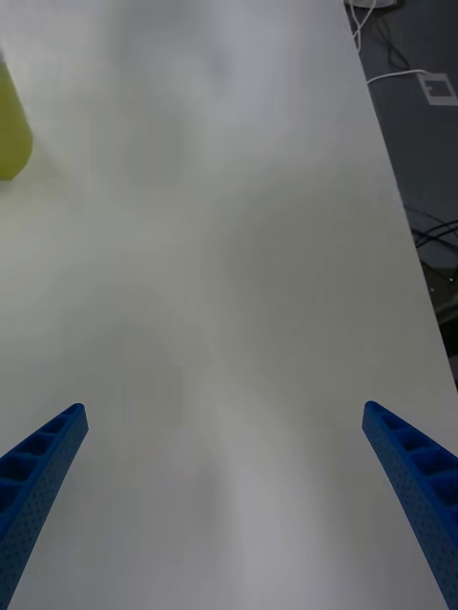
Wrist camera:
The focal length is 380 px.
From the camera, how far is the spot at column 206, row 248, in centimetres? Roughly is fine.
Approximately 39 cm.
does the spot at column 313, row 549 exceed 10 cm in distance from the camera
Yes.
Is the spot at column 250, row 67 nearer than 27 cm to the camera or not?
No.
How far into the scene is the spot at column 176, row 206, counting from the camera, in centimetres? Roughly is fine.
Approximately 42 cm.
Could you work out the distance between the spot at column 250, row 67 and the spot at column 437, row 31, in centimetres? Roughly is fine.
Approximately 213 cm.
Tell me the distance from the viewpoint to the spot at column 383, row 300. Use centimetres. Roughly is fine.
Approximately 38 cm.
